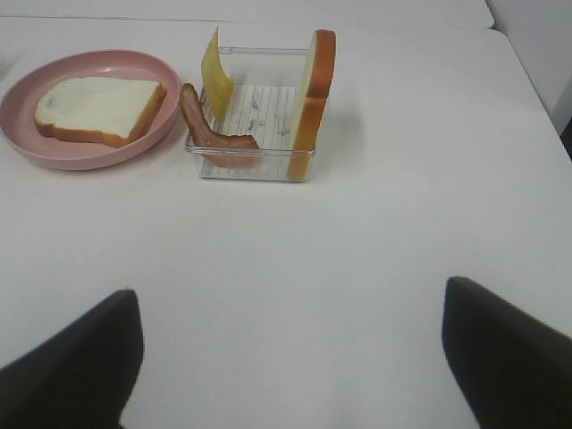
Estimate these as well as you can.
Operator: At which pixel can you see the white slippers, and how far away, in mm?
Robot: No white slippers in view.
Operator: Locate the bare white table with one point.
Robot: (375, 268)
